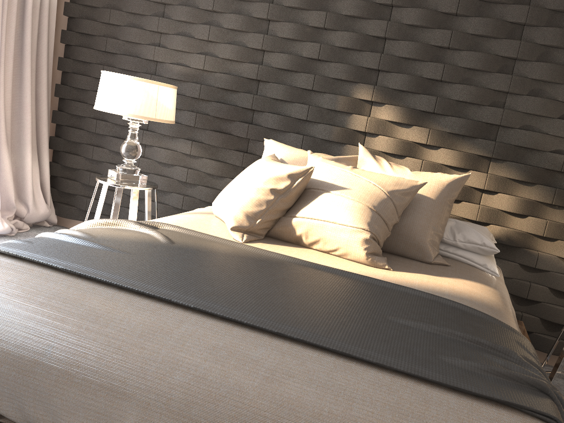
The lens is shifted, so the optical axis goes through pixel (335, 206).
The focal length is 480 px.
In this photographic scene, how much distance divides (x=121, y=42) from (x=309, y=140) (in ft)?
5.20

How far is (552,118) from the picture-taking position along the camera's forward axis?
9.38ft

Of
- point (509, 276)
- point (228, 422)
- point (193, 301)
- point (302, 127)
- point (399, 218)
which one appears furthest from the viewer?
point (302, 127)

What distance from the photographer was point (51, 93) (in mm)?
3763

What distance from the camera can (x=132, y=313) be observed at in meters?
1.30

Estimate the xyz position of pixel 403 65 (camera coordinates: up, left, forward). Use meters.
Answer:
(0.89, -0.43, 3.04)

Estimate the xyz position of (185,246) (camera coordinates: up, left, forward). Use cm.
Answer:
(-15, 56, 181)

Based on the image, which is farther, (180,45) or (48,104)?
(48,104)

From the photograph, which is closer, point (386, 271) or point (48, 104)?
point (386, 271)

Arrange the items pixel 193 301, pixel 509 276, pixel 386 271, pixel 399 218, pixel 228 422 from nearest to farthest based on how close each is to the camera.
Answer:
pixel 228 422 < pixel 193 301 < pixel 386 271 < pixel 399 218 < pixel 509 276

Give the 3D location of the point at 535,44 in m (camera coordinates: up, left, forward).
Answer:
(0.95, -1.17, 2.83)

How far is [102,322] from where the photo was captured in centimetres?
126

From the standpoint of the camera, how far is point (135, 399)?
1127mm

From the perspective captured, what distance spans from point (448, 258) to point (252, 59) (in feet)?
6.06

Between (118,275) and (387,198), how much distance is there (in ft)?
3.94

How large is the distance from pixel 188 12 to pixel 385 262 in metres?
2.34

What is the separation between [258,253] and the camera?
6.23 ft

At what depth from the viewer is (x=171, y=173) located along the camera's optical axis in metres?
3.52

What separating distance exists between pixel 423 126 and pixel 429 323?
5.81 feet

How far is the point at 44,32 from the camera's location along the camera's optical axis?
3516mm

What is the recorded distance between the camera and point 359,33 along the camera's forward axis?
306 cm

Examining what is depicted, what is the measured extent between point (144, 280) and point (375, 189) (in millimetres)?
1124

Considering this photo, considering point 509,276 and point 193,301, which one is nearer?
point 193,301
